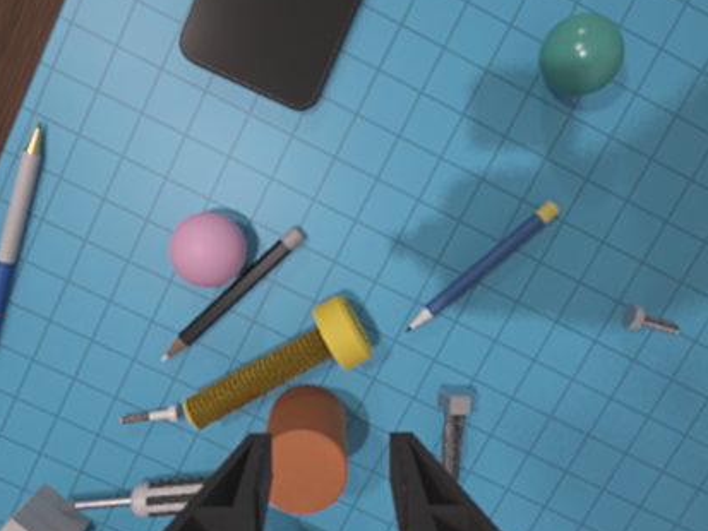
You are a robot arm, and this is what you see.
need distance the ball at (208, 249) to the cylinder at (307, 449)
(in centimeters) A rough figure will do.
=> My estimate is 11 cm.
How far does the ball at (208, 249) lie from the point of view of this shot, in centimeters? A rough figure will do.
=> The camera is 28 cm from the ball at (208, 249).
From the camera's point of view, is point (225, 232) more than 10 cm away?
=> yes
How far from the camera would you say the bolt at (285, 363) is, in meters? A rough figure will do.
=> It's about 0.31 m away.
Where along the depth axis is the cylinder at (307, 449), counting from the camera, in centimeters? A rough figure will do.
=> 28 cm.
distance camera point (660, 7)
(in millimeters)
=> 309 mm or so.
